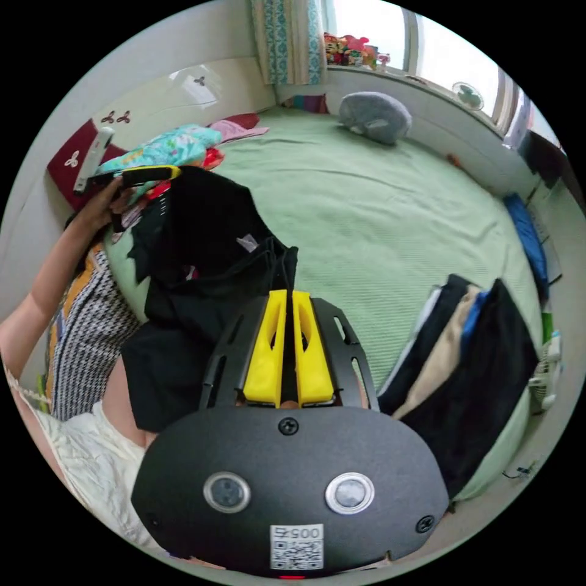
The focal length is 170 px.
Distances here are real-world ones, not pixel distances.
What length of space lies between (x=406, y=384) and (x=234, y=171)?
0.823 m

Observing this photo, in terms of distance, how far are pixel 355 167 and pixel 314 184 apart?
0.224 m

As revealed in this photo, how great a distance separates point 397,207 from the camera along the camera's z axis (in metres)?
0.418

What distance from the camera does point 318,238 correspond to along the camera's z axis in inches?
15.16

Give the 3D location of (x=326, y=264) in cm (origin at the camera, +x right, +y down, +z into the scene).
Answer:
(6.8, -6.8, 36.0)

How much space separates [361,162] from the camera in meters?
0.540

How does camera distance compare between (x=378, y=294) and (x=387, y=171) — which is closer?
(x=378, y=294)

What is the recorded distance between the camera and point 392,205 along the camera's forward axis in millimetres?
421

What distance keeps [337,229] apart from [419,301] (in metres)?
0.253

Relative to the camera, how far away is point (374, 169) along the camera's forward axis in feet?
1.703

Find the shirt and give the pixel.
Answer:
(207, 243)

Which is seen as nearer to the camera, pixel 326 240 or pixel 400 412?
pixel 400 412

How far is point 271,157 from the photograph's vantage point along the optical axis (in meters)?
0.568

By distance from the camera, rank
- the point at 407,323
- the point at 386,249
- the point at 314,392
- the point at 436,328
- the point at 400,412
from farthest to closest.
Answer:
the point at 386,249 → the point at 407,323 → the point at 436,328 → the point at 400,412 → the point at 314,392

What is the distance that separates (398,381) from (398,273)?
23.1 cm

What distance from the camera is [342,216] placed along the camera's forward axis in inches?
16.00

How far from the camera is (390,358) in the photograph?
0.273m

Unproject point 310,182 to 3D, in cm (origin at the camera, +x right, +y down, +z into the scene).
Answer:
(4.9, -35.9, 47.2)
